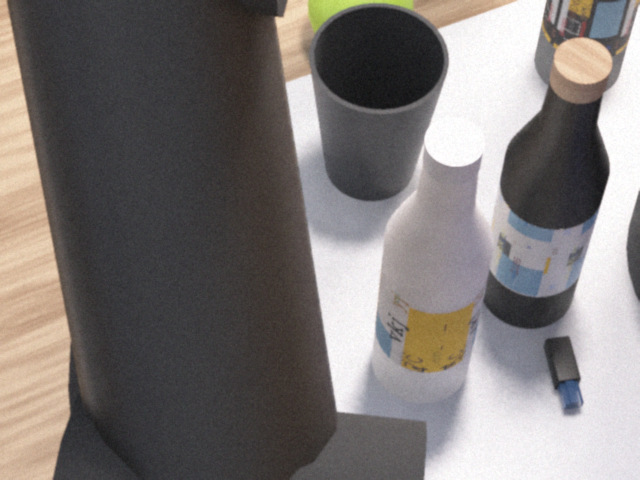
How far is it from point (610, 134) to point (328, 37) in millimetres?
217

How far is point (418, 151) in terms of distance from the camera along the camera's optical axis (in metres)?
1.082

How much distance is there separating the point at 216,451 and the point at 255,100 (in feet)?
0.326

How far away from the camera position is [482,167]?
3.705ft

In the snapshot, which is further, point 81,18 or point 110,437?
point 110,437

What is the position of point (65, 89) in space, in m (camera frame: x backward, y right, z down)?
(-0.469, -0.070, -0.041)

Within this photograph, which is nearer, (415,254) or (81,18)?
(81,18)

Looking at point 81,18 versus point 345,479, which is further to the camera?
point 345,479

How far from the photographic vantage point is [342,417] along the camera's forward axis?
0.526 meters

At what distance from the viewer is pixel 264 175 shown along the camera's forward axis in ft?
1.573

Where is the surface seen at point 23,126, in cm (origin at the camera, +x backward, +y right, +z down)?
(-113.8, -19.7, -7.5)

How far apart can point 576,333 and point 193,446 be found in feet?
2.013

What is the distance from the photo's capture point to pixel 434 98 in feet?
3.366

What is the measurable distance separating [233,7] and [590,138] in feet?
1.597

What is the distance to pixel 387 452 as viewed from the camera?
0.504 meters

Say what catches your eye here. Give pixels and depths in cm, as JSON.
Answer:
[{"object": "plug", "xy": [564, 371], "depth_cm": 103.6}]

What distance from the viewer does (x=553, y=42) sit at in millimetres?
1131

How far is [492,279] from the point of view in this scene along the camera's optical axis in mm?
1044
